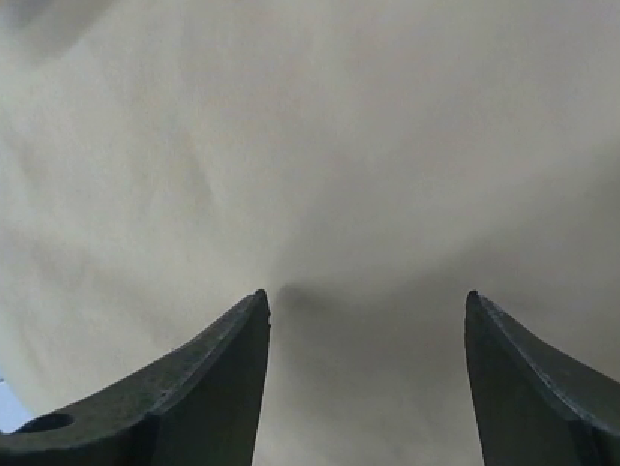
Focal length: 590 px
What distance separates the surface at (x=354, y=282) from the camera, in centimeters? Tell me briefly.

The camera is separated from the surface at (x=354, y=282) by 16.1 cm.

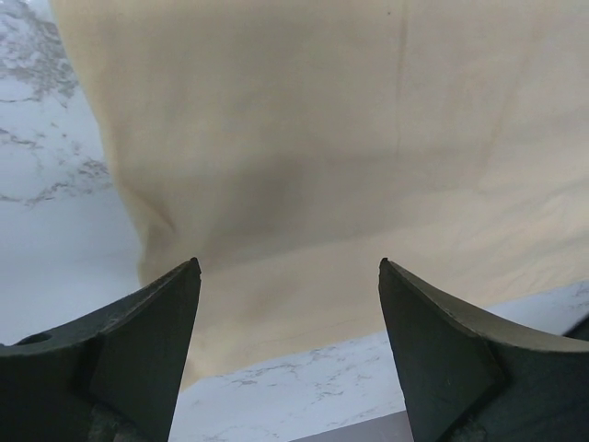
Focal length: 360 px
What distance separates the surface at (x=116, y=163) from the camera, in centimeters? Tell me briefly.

The camera is separated from the surface at (x=116, y=163) by 12.3 cm.

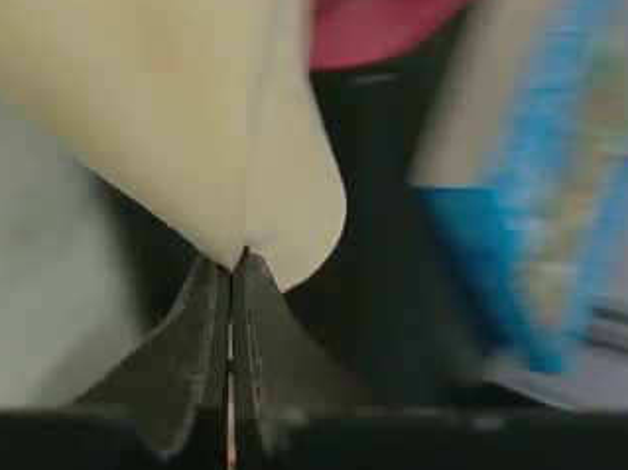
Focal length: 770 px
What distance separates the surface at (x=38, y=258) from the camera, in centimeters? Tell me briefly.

The camera is separated from the surface at (x=38, y=258) by 38.4 cm.

